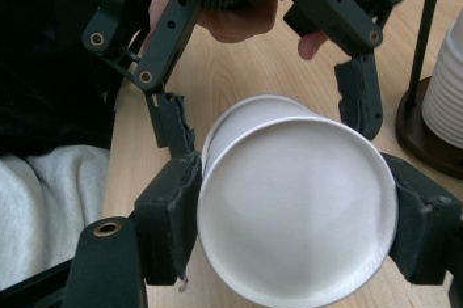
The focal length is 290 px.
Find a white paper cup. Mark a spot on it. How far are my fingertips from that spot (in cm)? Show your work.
Where the fingertips would meet: at (282, 173), depth ~ 11.2 cm
White paper cup: at (297, 207), depth ~ 7.7 cm
Ahead = object depth - fingertip depth = 7.7 - 11.2 = -3.5 cm
Right of the fingertips ~ 0.1 cm
Down from the fingertips ~ 0.7 cm
Straight-line distance = sqrt(ahead**2 + right**2 + down**2) = sqrt((-3.5)**2 + 0.1**2 + 0.7**2) = 3.6 cm
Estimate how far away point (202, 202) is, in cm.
7.5
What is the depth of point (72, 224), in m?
0.229
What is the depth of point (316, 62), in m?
0.309
